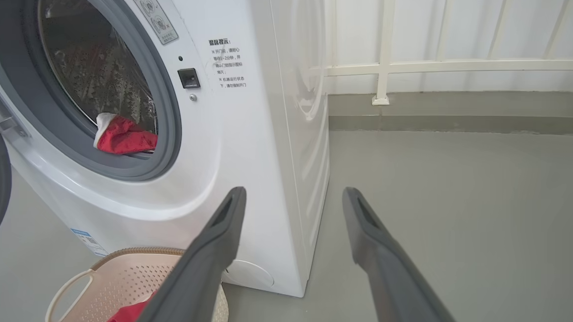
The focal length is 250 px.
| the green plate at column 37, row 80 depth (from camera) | can't see any green plate |
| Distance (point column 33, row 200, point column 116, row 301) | 0.76 metres |
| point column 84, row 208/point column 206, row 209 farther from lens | point column 84, row 208 |
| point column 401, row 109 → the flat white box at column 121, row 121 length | not found |
